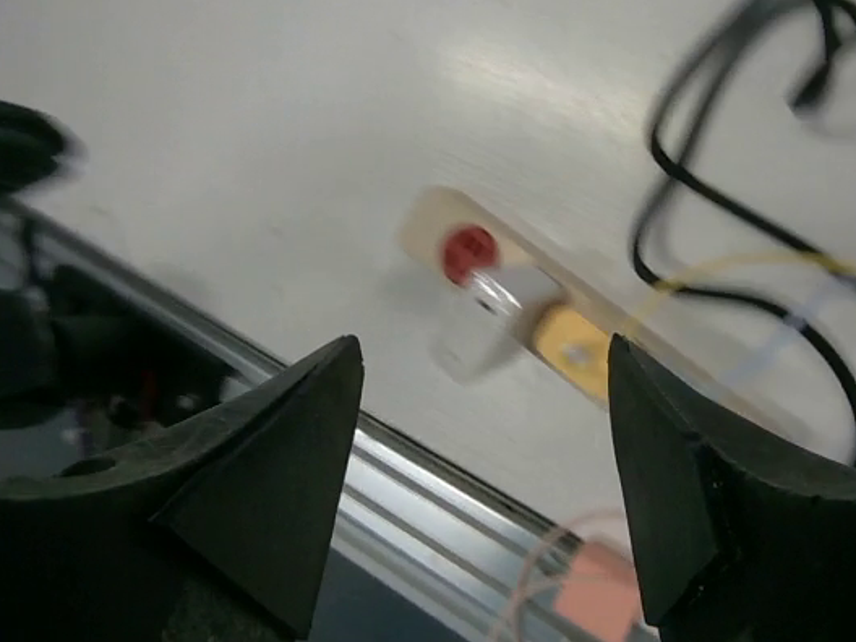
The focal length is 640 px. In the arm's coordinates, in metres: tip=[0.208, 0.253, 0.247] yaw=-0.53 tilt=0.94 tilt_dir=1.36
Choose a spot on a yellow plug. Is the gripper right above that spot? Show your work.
Yellow plug: at (573, 344)
Going straight down, the gripper lands at: (662, 307)
Gap right in the picture ~ -0.030 m
Gap up in the picture ~ -0.015 m
Picture right, in the arm's axes = (cos(yaw), sin(yaw)) = (cos(-0.53), sin(-0.53)) = (0.863, -0.506)
Picture up, in the arm's axes = (-sin(yaw), cos(yaw)) = (0.506, 0.863)
Move = gap right * picture right + gap up * picture up = -0.030 * (0.863, -0.506) + (-0.015) * (0.506, 0.863) = (-0.033, 0.002) m
New position = tip + move = (0.208, 0.253) + (-0.033, 0.002) = (0.175, 0.255) m
Length of the move = sqrt((-0.033)**2 + 0.002**2) = 0.033 m
Lined up (within 0.02 m)? 0.033 >= 0.02, so no
